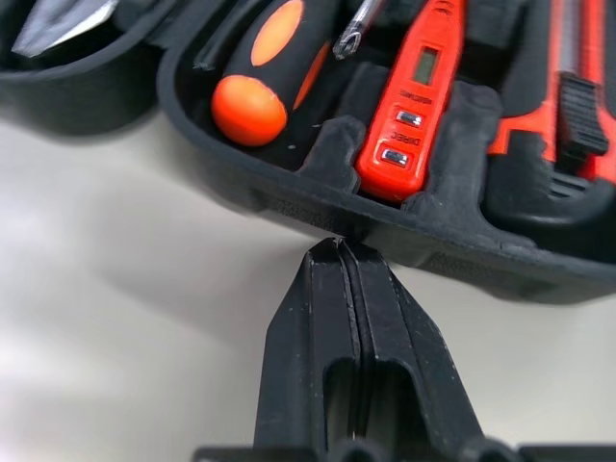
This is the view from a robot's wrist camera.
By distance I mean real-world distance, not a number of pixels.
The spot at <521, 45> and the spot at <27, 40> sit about 15 centimetres from each other.
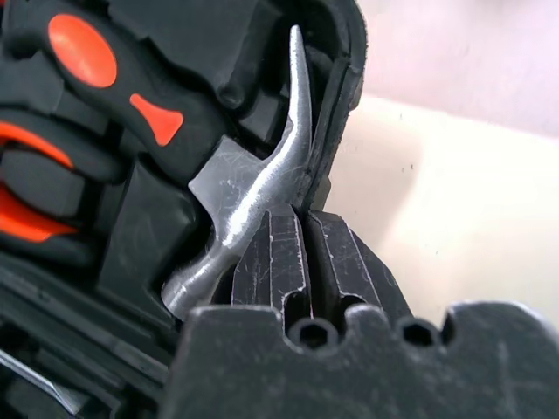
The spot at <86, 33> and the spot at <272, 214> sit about 10 centimetres from each other.
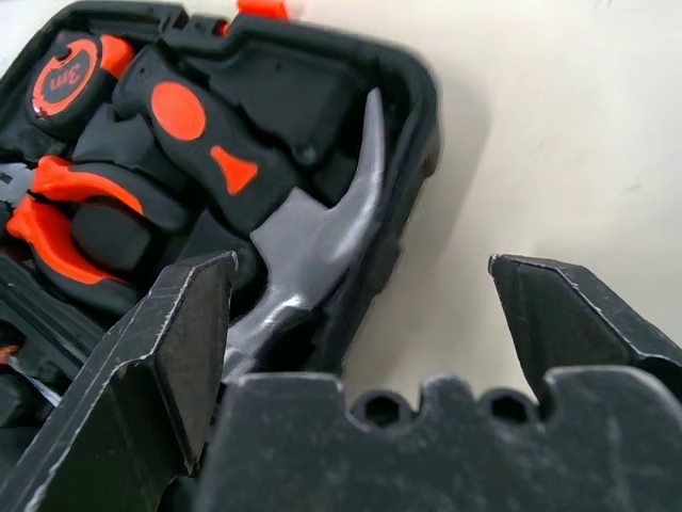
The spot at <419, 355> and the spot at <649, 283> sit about 7 centimetres from each other.
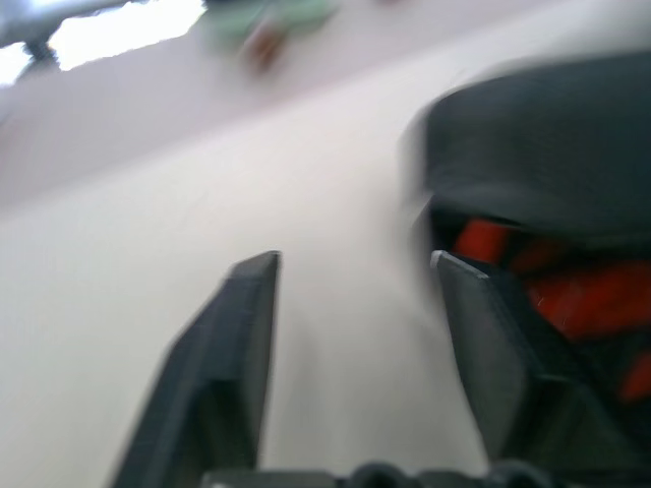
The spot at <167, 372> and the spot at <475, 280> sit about 6 centimetres from each other.
